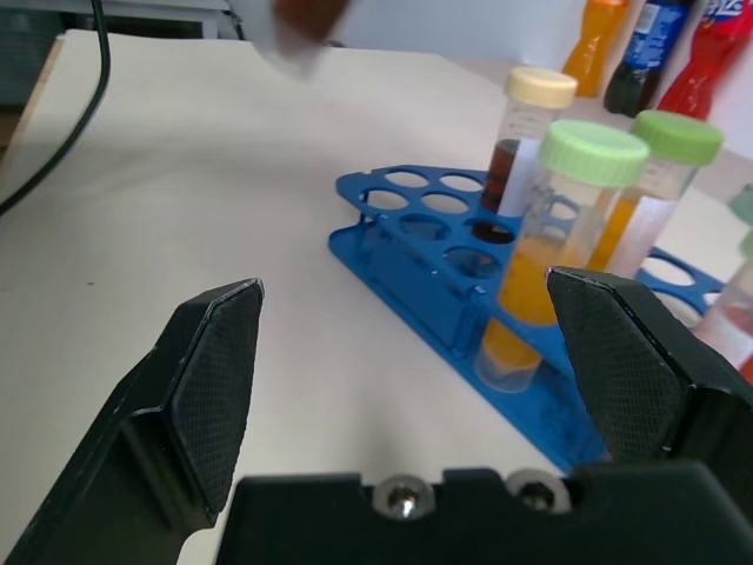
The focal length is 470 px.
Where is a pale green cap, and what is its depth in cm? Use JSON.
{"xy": [594, 153], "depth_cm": 14.7}
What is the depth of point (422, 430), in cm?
19.7
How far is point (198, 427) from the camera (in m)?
0.067
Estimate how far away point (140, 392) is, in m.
0.061
